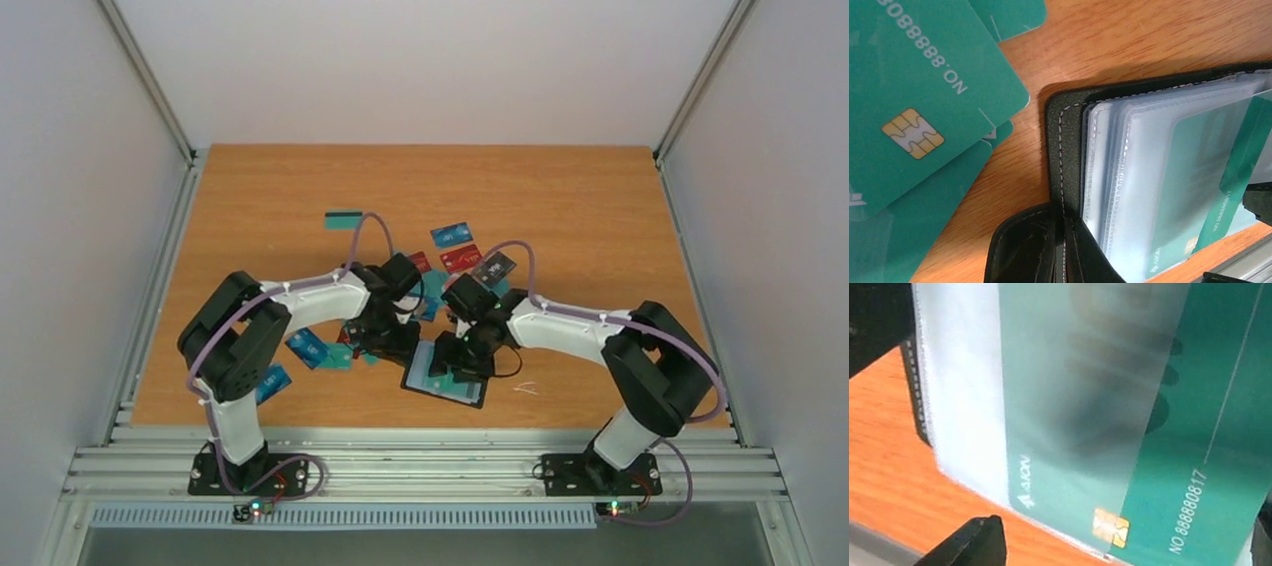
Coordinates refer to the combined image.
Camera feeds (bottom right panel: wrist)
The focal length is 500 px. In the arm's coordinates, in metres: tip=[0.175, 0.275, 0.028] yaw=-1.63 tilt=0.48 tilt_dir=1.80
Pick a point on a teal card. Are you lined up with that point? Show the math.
Teal card: at (1231, 356)
Spot straight below the gripper: (1148, 511)
Offset right in the image ~ 0.013 m
Offset up in the image ~ 0.041 m
Image right, in the arm's axes = (cos(yaw), sin(yaw)) = (cos(-1.63), sin(-1.63)) = (-0.059, -0.998)
Image up, in the arm's axes = (-sin(yaw), cos(yaw)) = (0.998, -0.059)
Move = offset right * image right + offset up * image up = 0.013 * (-0.059, -0.998) + 0.041 * (0.998, -0.059) = (0.040, -0.015) m
Target = tip + move = (0.175, 0.275) + (0.040, -0.015) = (0.215, 0.260) m
Distance to move = sqrt(0.040**2 + (-0.015)**2) = 0.043 m
Lined up (within 0.02 m)? 0.043 >= 0.02, so no
